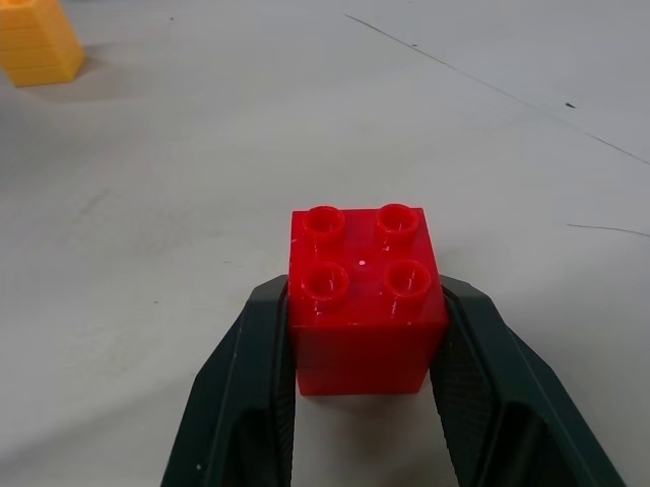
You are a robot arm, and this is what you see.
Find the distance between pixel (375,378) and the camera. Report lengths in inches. Roughly 3 inches
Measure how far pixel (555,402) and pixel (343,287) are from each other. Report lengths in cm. Roughly 4 centimetres
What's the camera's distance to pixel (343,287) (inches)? Roughly 3 inches
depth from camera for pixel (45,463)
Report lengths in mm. Roughly 95 millimetres
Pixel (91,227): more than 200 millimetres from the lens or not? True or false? False
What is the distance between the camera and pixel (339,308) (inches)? Roughly 3 inches
